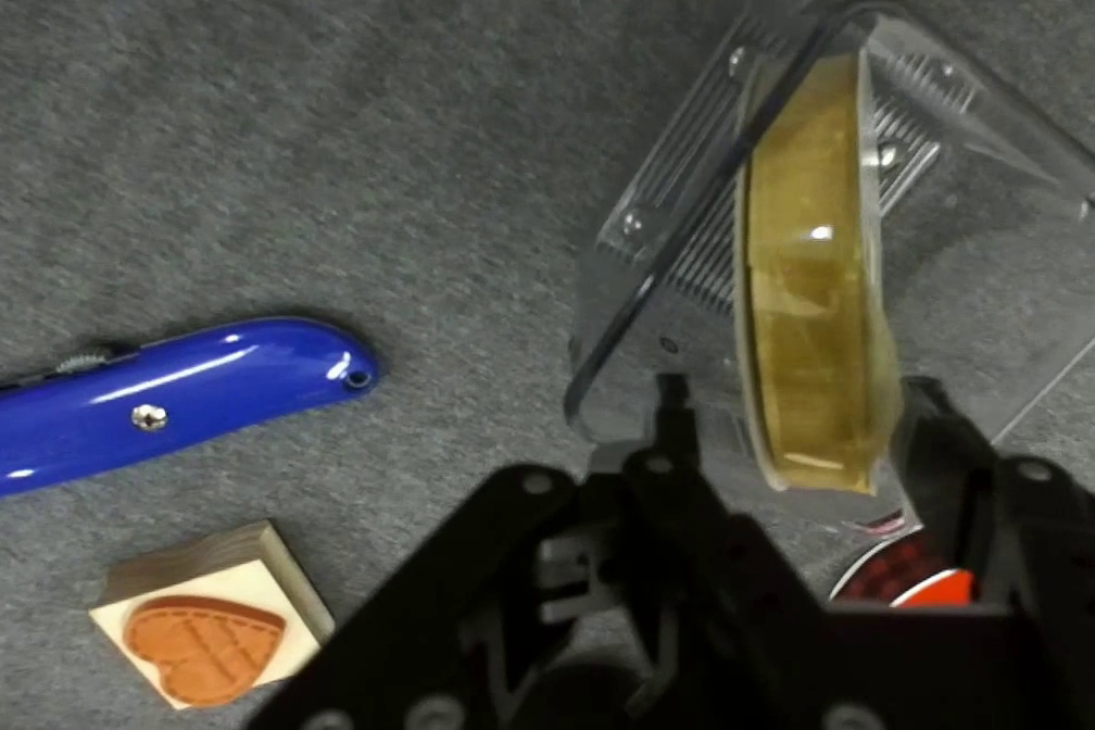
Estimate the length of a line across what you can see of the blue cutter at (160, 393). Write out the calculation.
True span ≈ 3.1 cm
Opposite edges: (147, 346), (177, 450)
Apparent span = sqrt((177 - 147)^2 + (450 - 346)^2) = 108 px
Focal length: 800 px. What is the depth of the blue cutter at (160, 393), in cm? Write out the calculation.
Depth = focal length * true span / apparent span = 800 * 3.1 / 108 = 23.0 cm
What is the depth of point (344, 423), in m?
0.250
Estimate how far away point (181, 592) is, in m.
0.245
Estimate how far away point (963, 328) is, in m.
0.281
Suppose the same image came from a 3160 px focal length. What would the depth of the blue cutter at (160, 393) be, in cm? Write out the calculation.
Depth = focal length * true span / apparent span = 3160 * 3.1 / 108 = 90.7 cm
